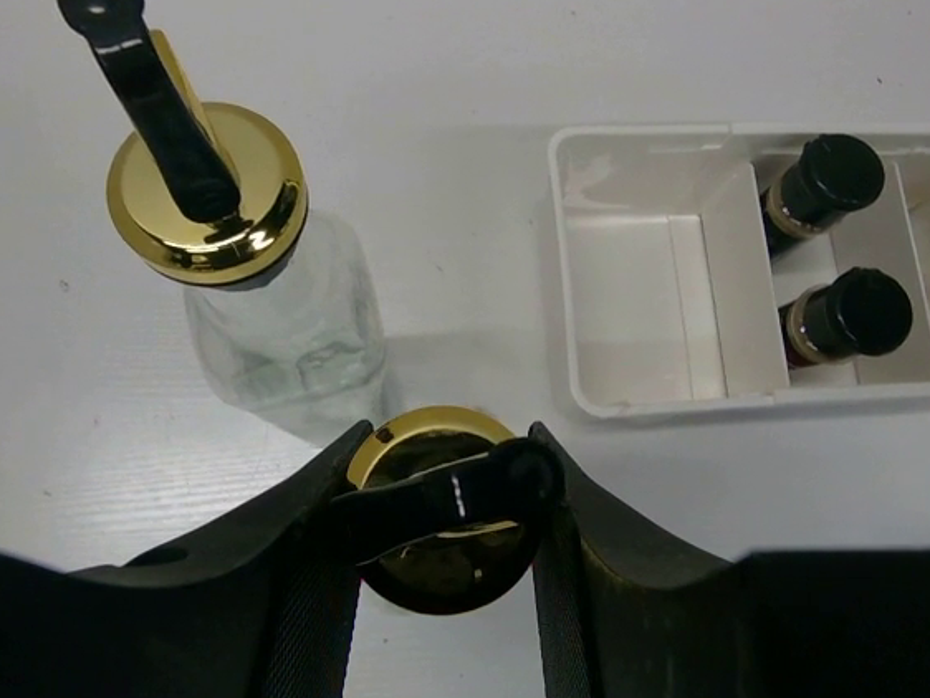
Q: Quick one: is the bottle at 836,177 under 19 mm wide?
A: No.
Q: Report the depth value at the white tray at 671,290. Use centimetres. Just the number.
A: 40.3
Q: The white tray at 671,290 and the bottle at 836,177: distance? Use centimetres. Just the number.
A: 11.8
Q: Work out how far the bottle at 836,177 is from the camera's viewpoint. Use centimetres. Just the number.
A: 30.5
